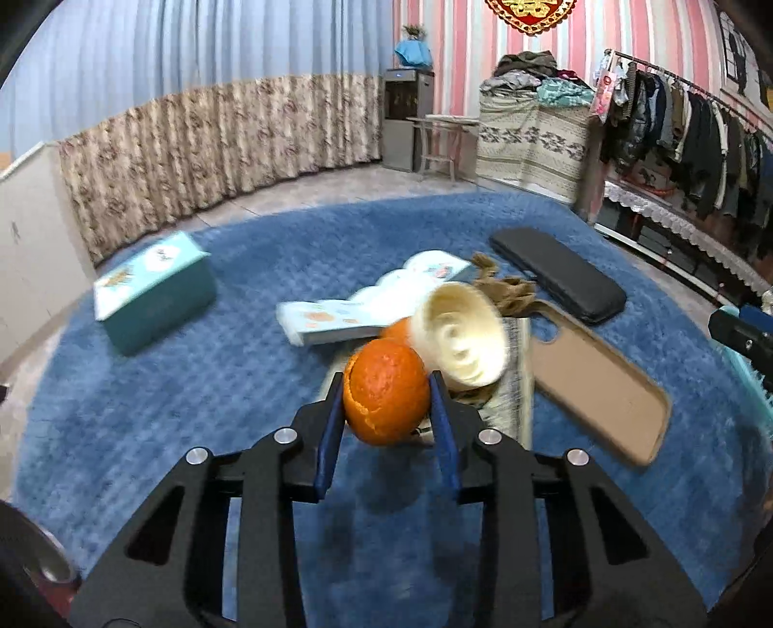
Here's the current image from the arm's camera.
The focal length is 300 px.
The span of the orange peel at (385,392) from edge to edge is 30 mm.
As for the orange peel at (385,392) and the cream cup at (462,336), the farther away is the cream cup.
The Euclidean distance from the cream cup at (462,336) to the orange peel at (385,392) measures 77 mm.
